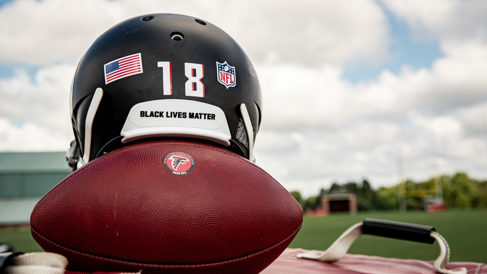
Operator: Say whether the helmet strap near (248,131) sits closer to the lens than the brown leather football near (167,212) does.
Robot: no
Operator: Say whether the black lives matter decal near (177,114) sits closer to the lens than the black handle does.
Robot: yes
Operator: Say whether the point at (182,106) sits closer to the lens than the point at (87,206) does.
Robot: no
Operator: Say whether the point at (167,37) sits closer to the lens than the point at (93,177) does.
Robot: no
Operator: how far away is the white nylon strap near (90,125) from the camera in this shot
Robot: 0.729 meters
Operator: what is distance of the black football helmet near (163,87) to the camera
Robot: 0.694 meters
